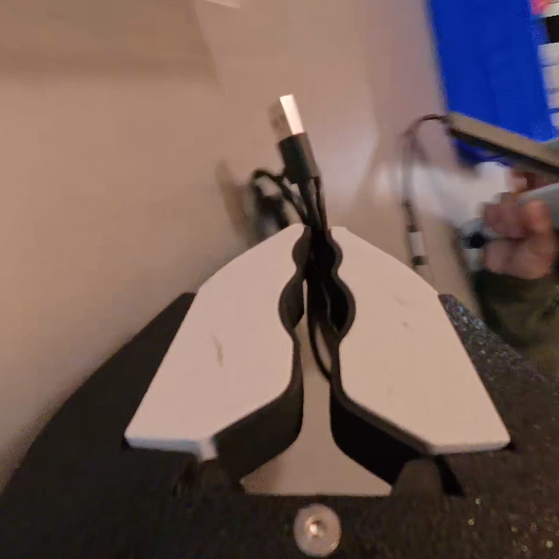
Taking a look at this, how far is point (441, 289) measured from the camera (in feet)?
1.101

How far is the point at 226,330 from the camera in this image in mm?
86

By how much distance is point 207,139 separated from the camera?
15.2cm

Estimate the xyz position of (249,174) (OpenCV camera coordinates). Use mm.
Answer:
(-11, -45, 167)

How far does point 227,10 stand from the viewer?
0.554ft

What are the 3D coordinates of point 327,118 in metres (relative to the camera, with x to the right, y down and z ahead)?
(0.030, -0.094, 0.222)

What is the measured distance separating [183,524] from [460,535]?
0.035 m

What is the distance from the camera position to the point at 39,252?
106 millimetres

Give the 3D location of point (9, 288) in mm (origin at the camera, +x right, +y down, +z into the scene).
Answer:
(-63, 2, 101)

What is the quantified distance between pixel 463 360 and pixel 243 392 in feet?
0.140

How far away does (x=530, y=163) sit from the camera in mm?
305

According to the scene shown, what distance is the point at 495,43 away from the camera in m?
0.380

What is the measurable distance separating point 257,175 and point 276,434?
0.120 metres

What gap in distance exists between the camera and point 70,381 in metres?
0.108

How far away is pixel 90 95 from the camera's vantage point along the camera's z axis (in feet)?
0.393
